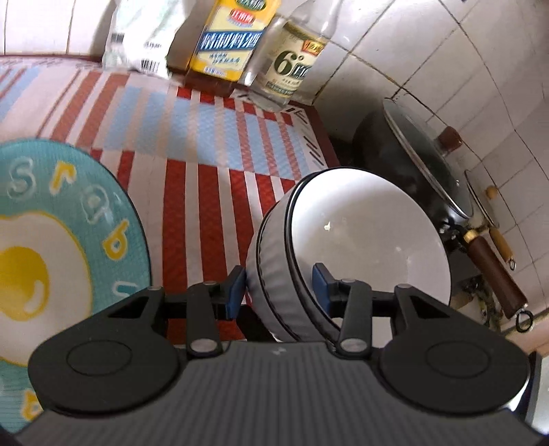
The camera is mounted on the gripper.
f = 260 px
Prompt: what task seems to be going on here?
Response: picking up or placing a bowl

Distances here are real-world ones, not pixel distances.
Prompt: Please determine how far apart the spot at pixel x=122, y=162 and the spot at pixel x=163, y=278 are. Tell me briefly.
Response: Looks like 11.6 cm.

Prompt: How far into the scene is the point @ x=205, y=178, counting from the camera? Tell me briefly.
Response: 24.4 cm or so.

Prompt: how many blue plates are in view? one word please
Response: one

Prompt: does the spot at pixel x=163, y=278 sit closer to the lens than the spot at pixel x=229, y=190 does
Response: yes

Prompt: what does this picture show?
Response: a black gripper holds a white bowl with a dark rim over a striped cloth, with a blue and yellow plate to the left and bottles and dark cookware near a tiled wall behind.

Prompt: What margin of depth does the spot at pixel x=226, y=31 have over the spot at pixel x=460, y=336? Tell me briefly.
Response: by 19.3 cm

